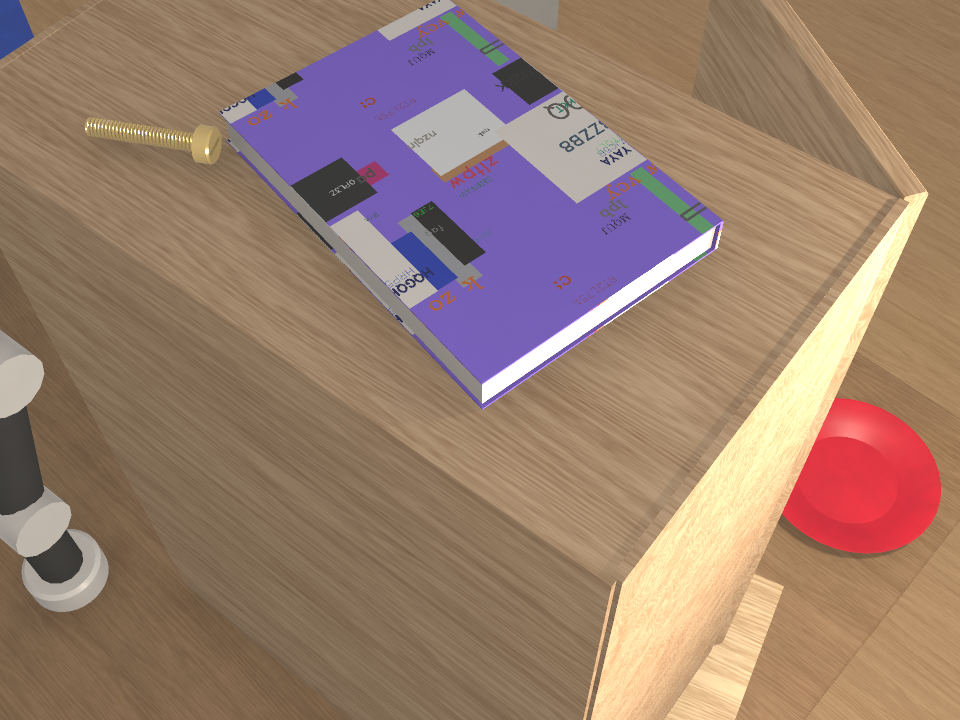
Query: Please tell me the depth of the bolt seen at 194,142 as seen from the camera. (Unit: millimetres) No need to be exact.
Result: roughly 564 mm
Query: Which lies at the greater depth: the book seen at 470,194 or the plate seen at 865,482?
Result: the plate
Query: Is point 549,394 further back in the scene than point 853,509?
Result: no
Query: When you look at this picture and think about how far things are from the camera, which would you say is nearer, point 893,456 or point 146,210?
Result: point 146,210
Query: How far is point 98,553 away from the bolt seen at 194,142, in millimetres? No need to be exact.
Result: roughly 647 mm
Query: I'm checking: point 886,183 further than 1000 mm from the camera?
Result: no
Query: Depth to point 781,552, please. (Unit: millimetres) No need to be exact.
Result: roughly 1123 mm
